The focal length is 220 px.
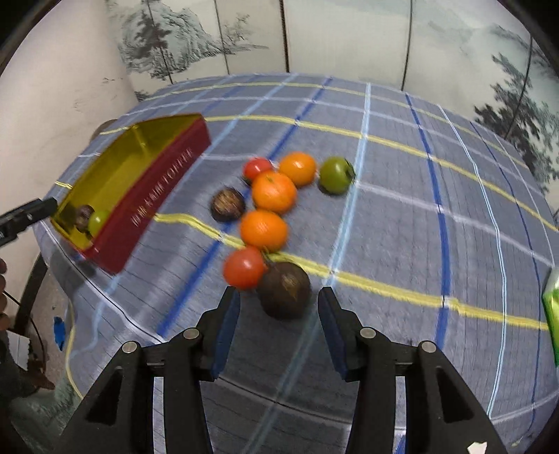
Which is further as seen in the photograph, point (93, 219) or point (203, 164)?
point (203, 164)

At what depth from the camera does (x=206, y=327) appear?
0.266 feet

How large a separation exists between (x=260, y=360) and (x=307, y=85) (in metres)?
0.52

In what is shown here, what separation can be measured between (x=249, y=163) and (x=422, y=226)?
0.19 metres

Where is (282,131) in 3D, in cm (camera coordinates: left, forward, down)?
(-0.6, 28.2, -15.1)

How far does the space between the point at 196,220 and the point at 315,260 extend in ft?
0.38

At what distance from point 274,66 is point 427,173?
90.0 cm

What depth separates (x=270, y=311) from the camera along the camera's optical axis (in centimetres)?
13.2

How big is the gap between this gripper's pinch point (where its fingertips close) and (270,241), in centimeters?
4.3

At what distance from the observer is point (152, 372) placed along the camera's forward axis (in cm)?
6.1

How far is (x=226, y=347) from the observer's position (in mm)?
79

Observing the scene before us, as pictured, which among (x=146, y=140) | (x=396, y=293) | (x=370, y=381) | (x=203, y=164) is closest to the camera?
(x=370, y=381)

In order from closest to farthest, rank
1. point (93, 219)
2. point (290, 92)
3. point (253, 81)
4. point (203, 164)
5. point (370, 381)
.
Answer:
1. point (370, 381)
2. point (93, 219)
3. point (203, 164)
4. point (290, 92)
5. point (253, 81)

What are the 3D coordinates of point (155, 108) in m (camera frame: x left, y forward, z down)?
(0.347, 0.456, -0.366)

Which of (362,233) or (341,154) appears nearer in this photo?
(362,233)

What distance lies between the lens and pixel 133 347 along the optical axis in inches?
2.43

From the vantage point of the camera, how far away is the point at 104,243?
153 mm

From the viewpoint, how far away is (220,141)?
0.28 m

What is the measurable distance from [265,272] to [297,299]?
28mm

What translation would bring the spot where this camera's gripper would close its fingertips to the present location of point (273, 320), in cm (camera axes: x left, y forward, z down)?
(0.4, 1.8, 2.4)

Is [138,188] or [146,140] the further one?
[146,140]

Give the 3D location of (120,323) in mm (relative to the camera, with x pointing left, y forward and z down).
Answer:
(144, 145, 78)

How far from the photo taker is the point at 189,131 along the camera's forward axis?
23.0 cm

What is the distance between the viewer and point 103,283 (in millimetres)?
171

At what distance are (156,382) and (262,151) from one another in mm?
272

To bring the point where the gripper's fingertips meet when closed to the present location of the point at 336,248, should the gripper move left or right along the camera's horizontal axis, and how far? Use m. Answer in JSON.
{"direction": "right", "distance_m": 0.048}

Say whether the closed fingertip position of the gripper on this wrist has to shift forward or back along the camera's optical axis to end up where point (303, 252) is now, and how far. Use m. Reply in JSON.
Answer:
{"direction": "forward", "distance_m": 0.046}
